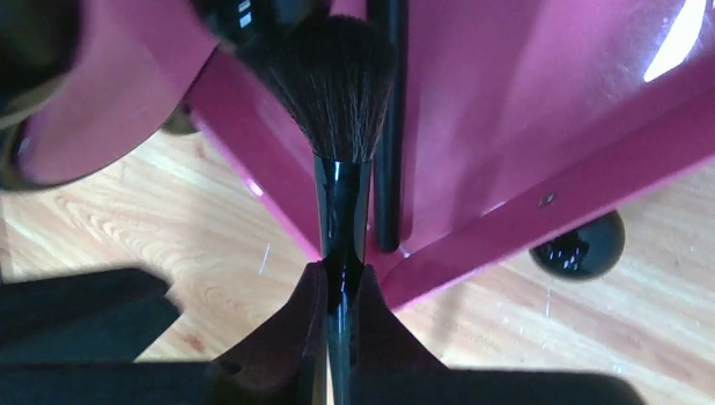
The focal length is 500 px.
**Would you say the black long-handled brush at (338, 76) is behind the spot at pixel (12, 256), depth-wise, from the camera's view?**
no

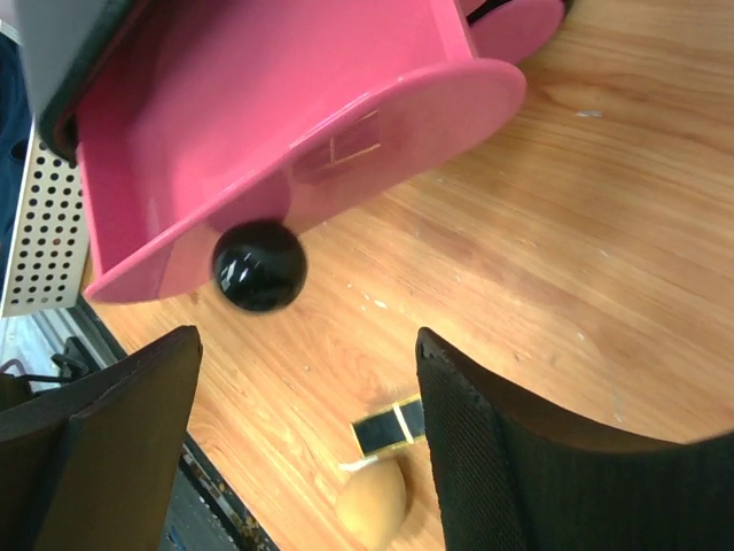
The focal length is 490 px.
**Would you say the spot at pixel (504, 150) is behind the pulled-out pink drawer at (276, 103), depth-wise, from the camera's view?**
yes

